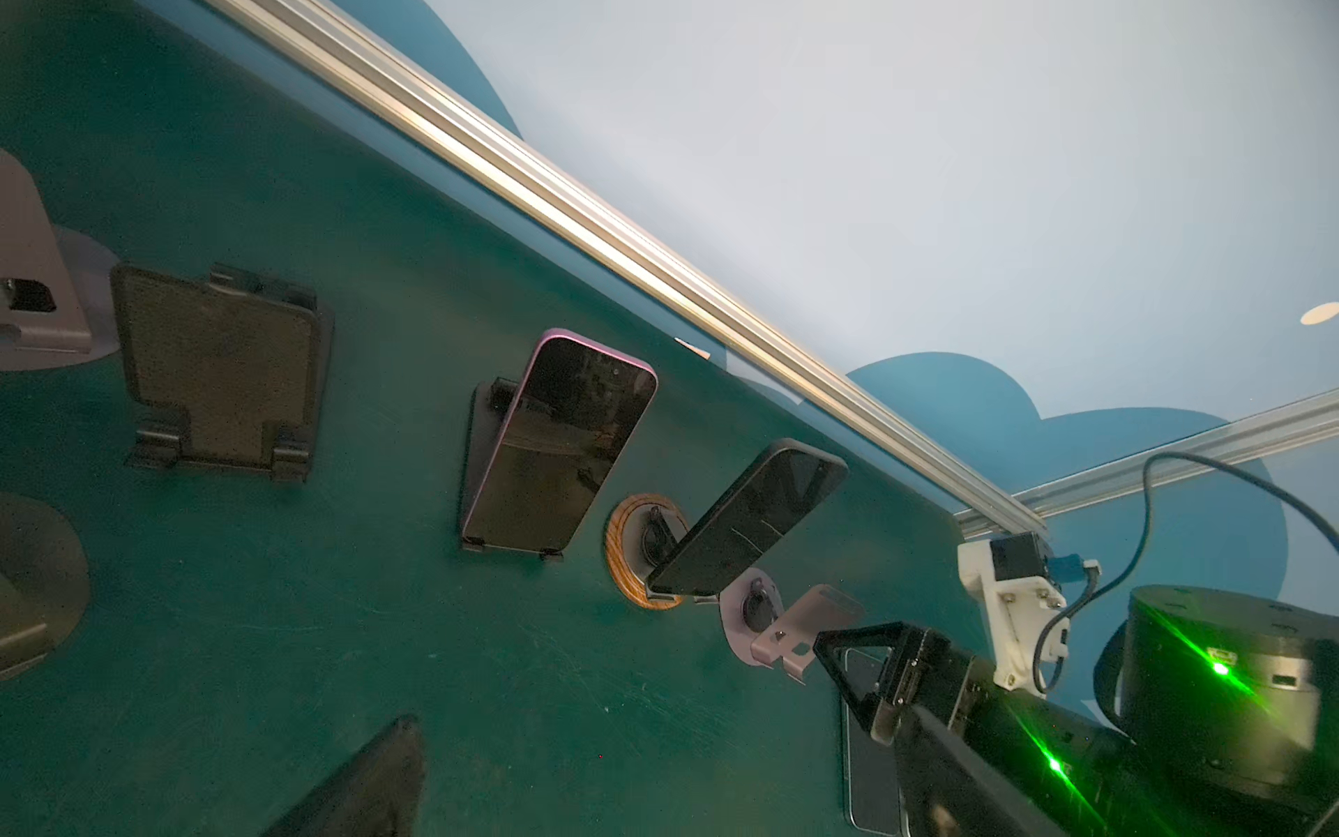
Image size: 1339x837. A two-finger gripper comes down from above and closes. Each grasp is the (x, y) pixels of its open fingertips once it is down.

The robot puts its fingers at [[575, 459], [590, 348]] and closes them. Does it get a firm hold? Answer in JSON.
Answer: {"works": true}

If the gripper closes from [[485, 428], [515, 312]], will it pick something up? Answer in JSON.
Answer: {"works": false, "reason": "slips"}

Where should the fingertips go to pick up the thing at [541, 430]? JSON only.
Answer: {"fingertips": [[510, 372], [646, 420]]}

